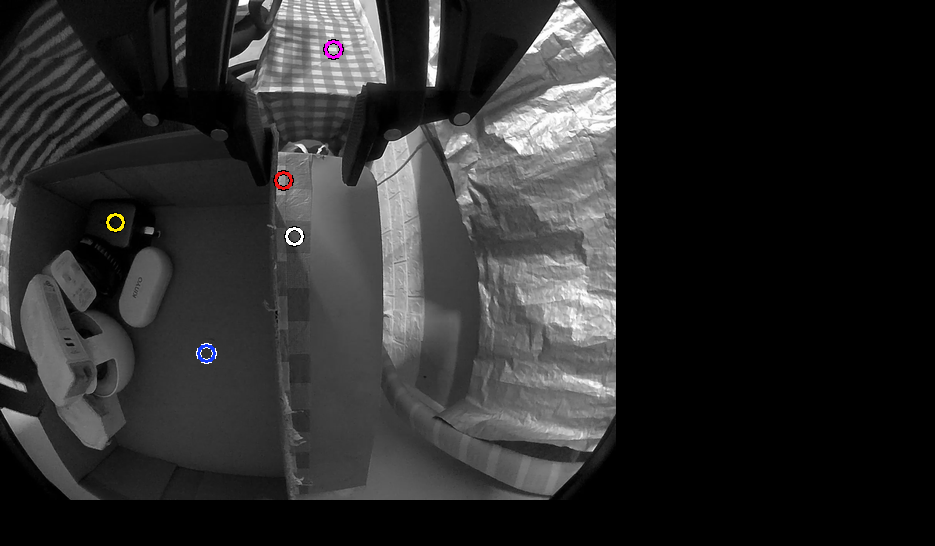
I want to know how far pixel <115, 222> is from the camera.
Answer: around 14.8 cm
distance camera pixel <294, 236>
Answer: around 20.8 cm
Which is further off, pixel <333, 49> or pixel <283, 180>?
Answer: pixel <333, 49>
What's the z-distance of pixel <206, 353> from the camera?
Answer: around 17.4 cm
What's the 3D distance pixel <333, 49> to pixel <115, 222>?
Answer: around 93.7 cm
